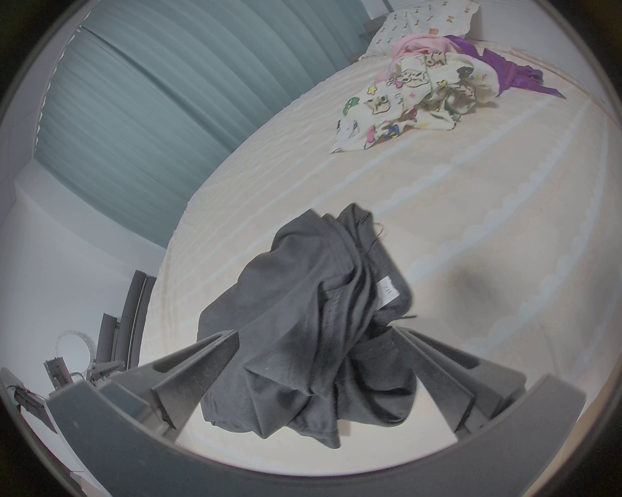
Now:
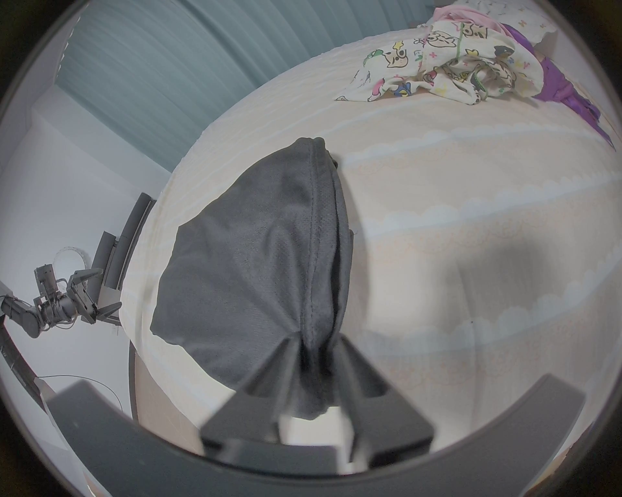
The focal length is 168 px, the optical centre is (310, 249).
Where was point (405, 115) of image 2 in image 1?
[406, 156]
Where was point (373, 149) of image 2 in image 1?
[396, 194]
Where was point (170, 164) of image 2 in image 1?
[160, 239]
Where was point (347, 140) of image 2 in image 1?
[368, 190]
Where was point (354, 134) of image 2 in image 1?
[371, 183]
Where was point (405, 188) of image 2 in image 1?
[440, 222]
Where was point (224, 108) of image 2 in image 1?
[204, 176]
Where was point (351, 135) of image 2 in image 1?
[369, 185]
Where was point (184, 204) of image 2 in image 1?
[197, 278]
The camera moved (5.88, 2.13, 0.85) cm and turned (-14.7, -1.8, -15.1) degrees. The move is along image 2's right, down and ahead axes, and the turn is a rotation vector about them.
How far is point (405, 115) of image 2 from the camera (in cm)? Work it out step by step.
In image 1: (406, 156)
Lens distortion: too large to triangulate
Estimated depth ≈ 13.8 cm
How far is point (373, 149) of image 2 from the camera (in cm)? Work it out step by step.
In image 1: (396, 194)
Lens distortion: too large to triangulate
Estimated depth ≈ 13.9 cm
